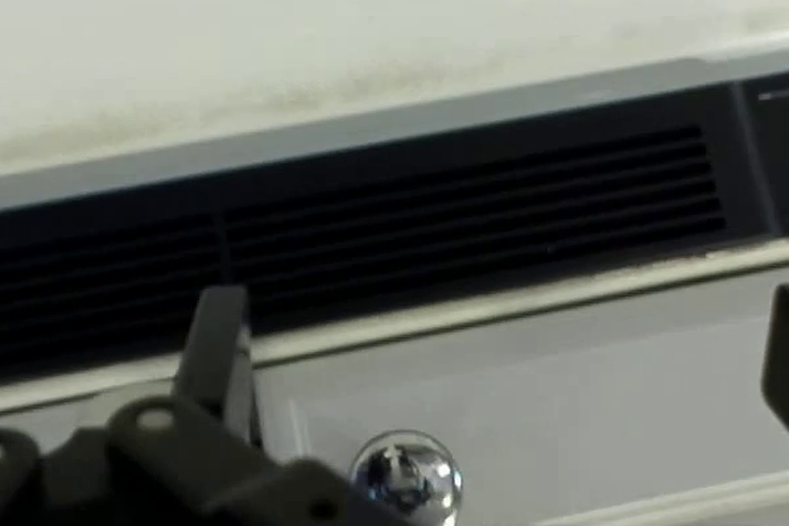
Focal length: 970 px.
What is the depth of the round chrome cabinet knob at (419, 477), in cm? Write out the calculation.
Actual size ≈ 3.1 cm
Opposite edges: (365, 445), (461, 503)
Apparent size = √((461 − 365)² + (503 − 445)²) = 112 px
Distance = focal length × actual size / apparent size = 970 × 3.1 / 112 = 26.8 cm
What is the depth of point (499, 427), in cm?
27.5
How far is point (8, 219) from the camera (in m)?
0.28
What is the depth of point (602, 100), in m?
0.29
